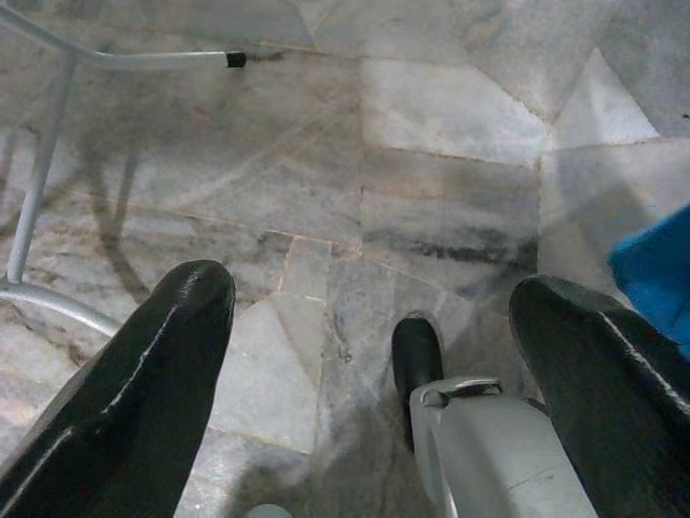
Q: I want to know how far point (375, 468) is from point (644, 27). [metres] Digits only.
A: 0.794
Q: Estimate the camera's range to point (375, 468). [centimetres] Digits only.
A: 61.2
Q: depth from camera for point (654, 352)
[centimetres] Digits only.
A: 6.4
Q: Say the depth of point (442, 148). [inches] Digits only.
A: 26.8
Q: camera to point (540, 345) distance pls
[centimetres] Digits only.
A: 9.0
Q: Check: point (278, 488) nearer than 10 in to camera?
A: Nope.
